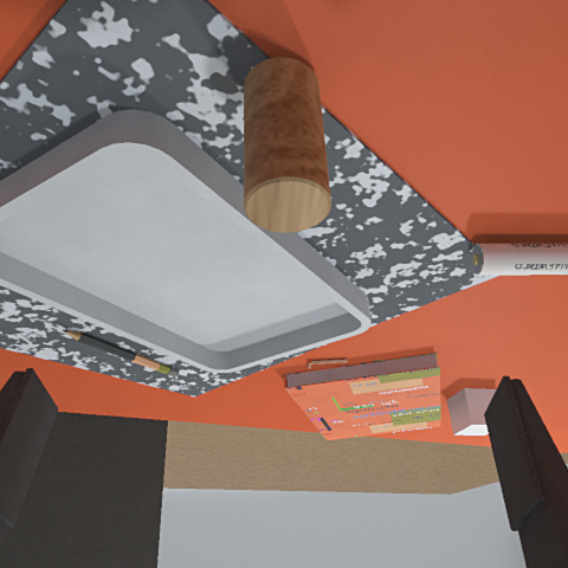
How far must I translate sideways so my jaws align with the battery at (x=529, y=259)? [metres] Right: 0.130 m
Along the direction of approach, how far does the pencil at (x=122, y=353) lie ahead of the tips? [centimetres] About 16.6 cm
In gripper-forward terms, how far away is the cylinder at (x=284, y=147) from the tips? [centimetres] About 8.2 cm
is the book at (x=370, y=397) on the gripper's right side Yes
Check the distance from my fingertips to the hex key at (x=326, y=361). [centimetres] About 32.9 cm
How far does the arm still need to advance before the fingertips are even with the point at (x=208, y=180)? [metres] About 0.121 m
